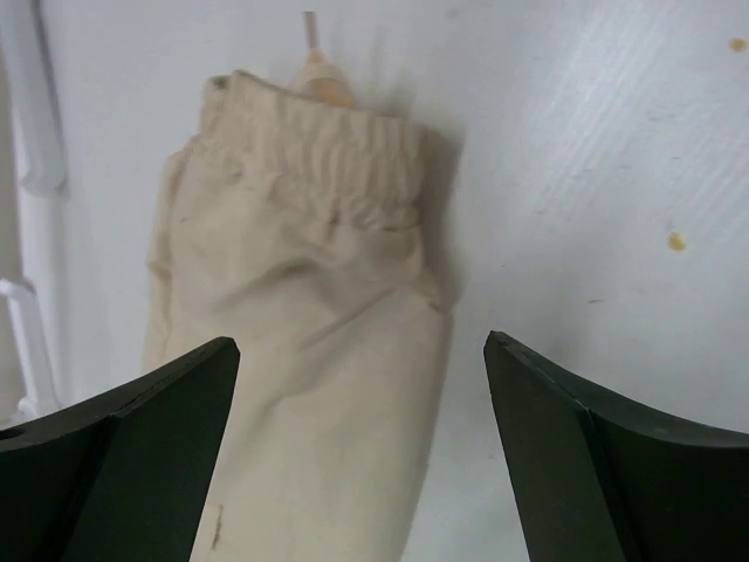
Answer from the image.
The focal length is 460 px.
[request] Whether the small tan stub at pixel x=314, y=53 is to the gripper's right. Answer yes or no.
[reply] No
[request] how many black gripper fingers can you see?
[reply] two
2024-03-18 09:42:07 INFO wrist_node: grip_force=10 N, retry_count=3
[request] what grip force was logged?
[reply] 10 N
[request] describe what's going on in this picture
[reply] a beige piece of fabric with a gathered band at one end lies against a pale surface, with a small tan thing poking out past the band. dark gripper fingers reach in from the bottom corners, and there are white bar-like shapes along the left side. the surface has some small yellowish spots on the right.
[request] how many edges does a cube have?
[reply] 12 edges
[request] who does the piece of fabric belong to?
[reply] i can't tell who owns it from a photo.
